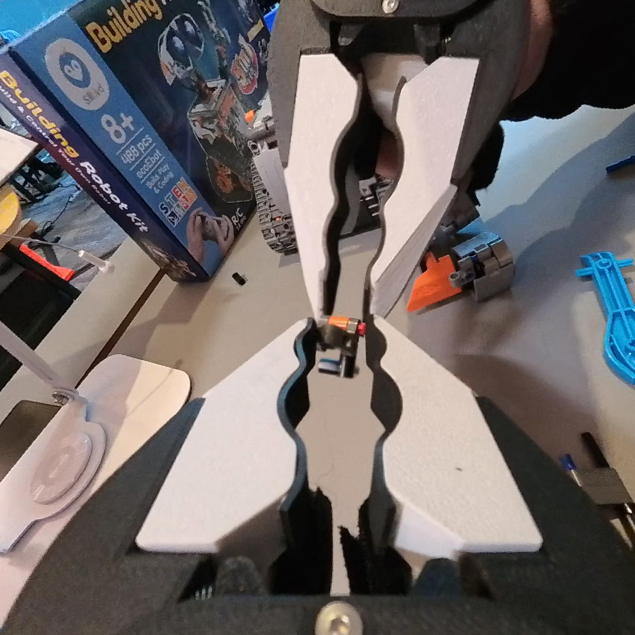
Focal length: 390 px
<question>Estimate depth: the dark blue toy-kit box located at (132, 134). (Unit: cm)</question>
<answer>The camera is 37.5 cm from the dark blue toy-kit box located at (132, 134).</answer>
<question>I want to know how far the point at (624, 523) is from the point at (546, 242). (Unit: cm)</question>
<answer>My estimate is 18.6 cm.</answer>
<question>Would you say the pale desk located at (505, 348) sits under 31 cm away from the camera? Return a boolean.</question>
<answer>True</answer>
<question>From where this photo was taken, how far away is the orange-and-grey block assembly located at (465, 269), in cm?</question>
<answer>It's 23.5 cm away.</answer>
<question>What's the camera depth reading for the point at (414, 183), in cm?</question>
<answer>14.2 cm, roughly.</answer>
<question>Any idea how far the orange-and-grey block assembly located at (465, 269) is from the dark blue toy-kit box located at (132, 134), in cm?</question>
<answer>Estimated: 31.7 cm.</answer>
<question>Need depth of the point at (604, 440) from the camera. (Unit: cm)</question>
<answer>Looks like 17.0 cm.</answer>
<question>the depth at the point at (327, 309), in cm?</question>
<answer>Roughly 16.1 cm.</answer>
